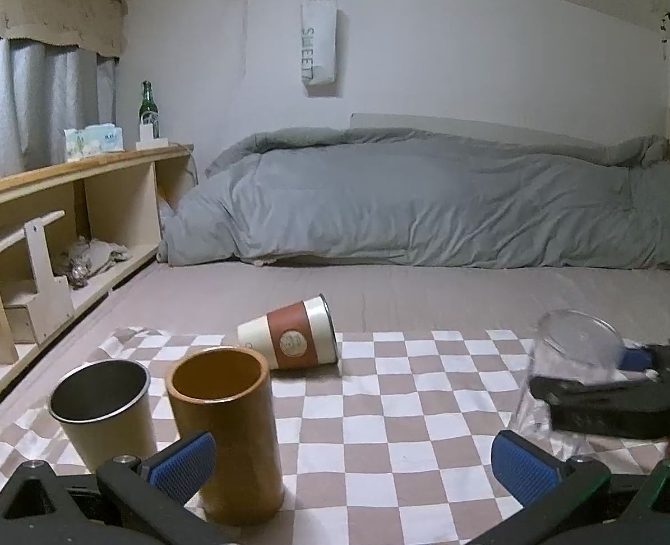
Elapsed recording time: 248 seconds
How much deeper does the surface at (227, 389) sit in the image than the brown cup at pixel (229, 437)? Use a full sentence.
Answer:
The surface at (227, 389) sits deeper in the scene than the brown cup at pixel (229, 437), by 5.2 cm.
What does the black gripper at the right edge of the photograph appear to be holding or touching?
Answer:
A clear, transparent cup
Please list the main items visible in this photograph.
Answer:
Cups, checkered cloth, grey duvet, wooden shelf, green bottle, curtain
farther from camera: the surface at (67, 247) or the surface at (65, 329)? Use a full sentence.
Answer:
For the surface at (67, 247) versus the surface at (65, 329), the deeper object is the surface at (67, 247).
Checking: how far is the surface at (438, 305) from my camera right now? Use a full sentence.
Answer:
In this image, the depth of the surface at (438, 305) is roughly 85.5 cm.
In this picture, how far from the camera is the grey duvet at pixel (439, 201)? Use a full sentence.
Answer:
The grey duvet at pixel (439, 201) has a depth from the camera of 112.3 cm.
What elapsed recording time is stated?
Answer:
248 seconds
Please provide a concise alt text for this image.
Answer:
Several cups stand or lie on a checkered cloth in a room with grey bedding and a low wooden shelf.
